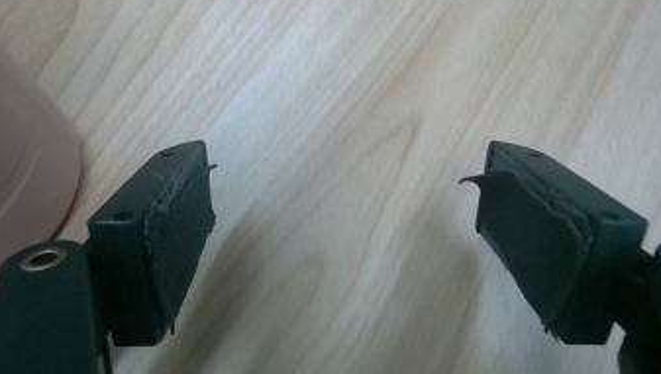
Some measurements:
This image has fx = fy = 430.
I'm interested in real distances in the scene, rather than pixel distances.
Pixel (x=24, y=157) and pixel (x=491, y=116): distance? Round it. ~5 in
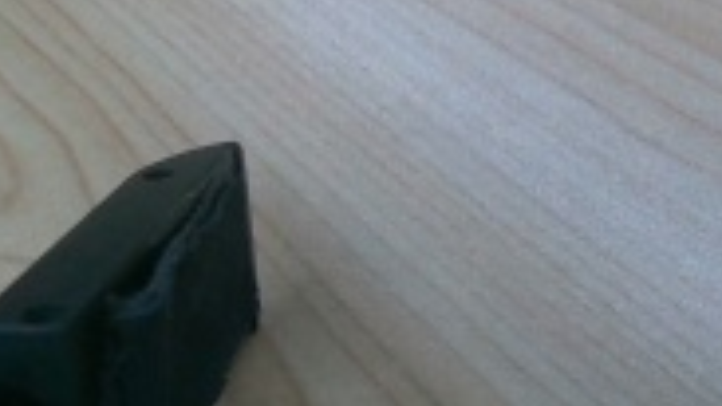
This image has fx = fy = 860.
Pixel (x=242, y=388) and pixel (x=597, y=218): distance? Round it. ~2 in
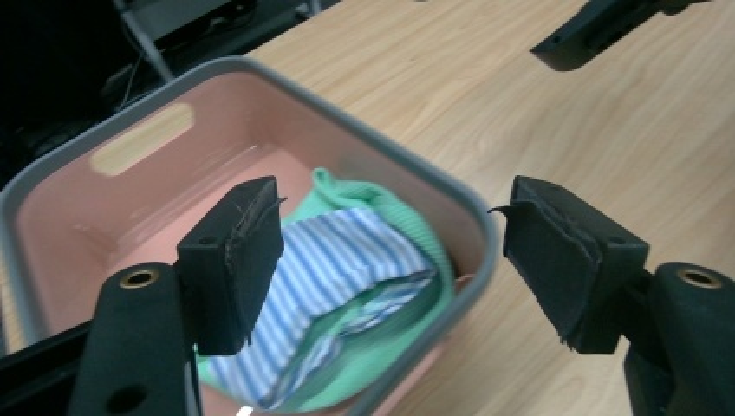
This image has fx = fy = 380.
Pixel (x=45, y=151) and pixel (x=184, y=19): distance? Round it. ~31 in
